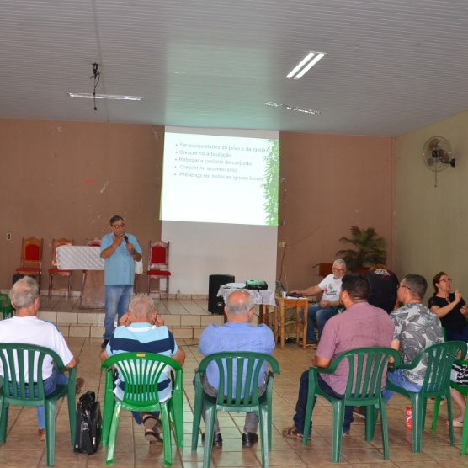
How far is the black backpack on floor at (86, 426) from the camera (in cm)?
386.3
